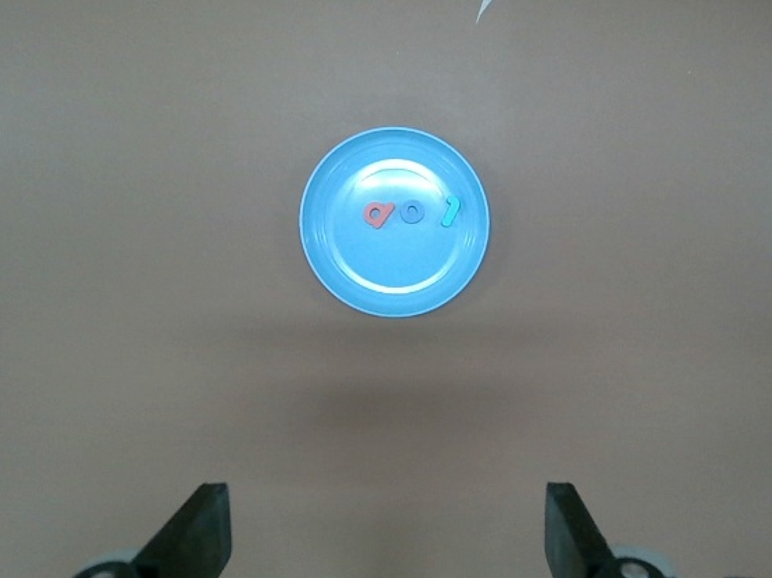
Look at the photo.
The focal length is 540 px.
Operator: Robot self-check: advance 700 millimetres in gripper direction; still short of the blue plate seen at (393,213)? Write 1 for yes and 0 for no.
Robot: 0
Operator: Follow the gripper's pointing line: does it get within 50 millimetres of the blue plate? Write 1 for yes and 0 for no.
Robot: 0
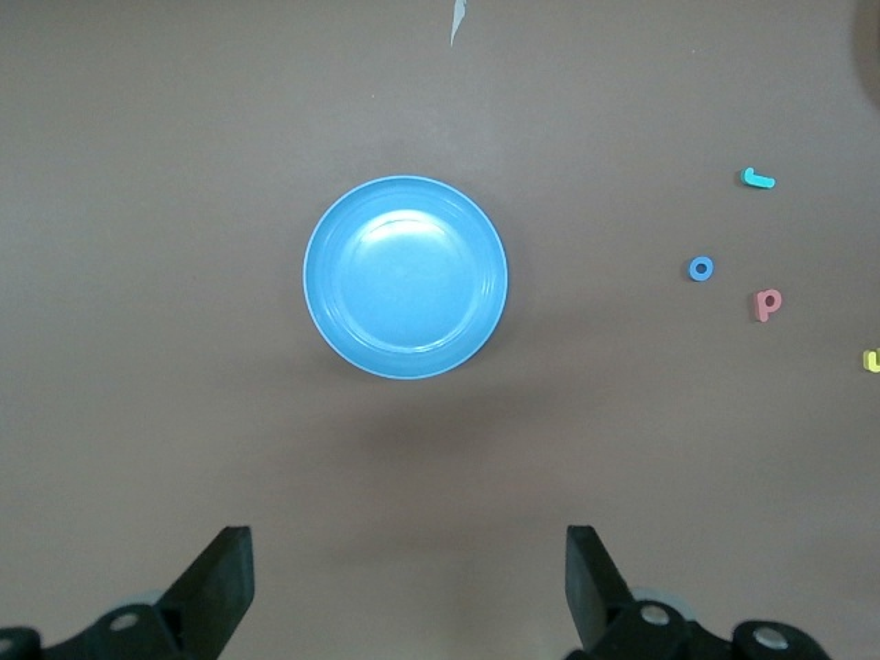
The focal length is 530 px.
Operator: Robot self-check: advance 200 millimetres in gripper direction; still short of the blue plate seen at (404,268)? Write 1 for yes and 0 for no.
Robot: 1
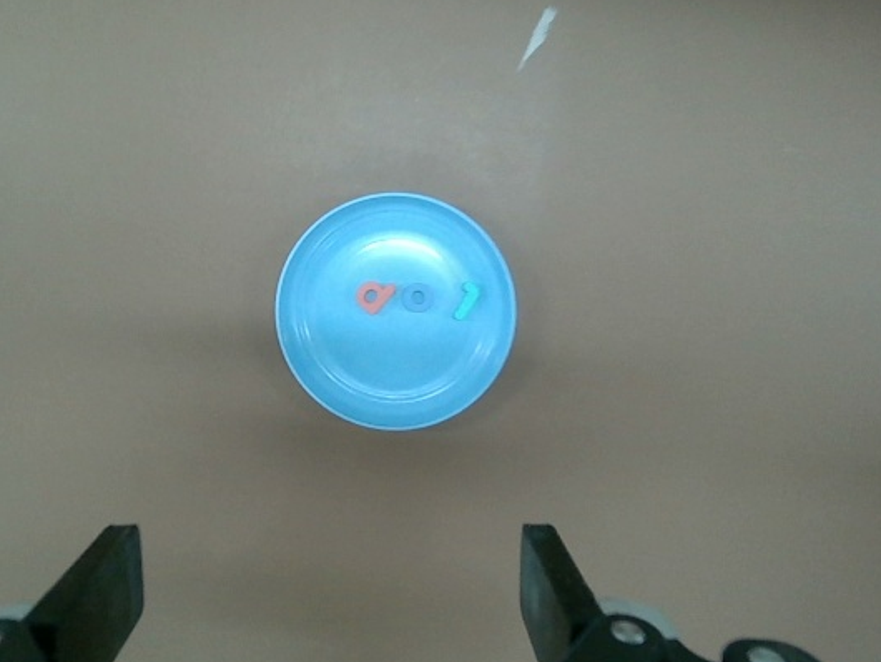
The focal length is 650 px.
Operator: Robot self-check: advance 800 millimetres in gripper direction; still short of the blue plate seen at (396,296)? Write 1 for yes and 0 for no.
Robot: 0
